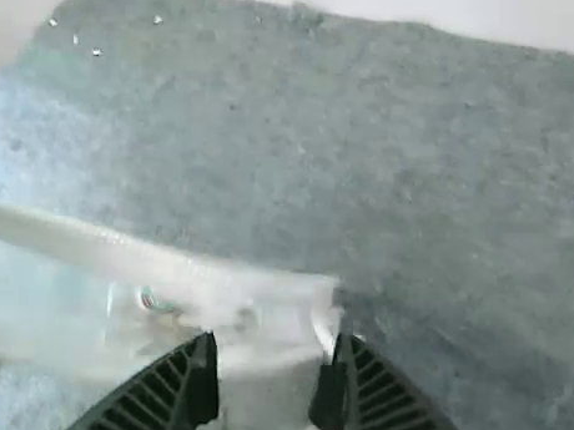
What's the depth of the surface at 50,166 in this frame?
~453 mm.

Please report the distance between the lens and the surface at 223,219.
~371 mm.

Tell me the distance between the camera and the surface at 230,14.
~511 mm.

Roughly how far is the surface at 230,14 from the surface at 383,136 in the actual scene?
~214 mm.

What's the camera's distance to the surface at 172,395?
~105 mm.

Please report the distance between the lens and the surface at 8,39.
~908 mm.

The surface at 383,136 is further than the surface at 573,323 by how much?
~100 mm.

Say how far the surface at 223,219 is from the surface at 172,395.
~269 mm.

